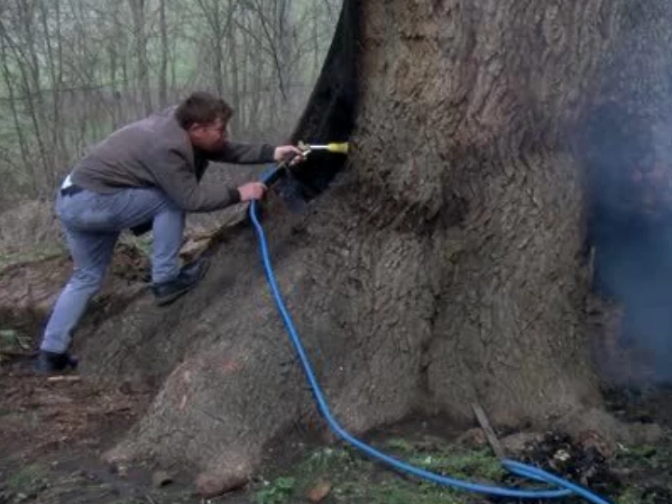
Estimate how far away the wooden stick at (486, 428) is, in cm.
412.1
